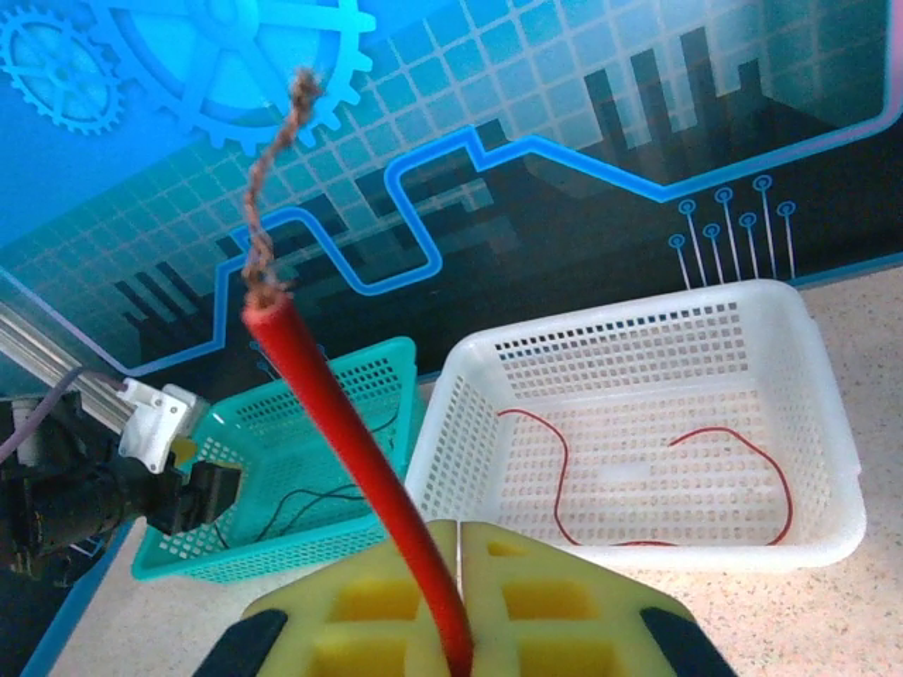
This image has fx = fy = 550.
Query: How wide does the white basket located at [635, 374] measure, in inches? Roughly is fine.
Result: 14 in
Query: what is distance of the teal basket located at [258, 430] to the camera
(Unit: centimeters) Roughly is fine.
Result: 80 cm
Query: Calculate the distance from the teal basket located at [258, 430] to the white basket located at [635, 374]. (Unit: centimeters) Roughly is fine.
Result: 53 cm
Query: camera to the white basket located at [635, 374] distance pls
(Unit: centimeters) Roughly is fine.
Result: 58 cm
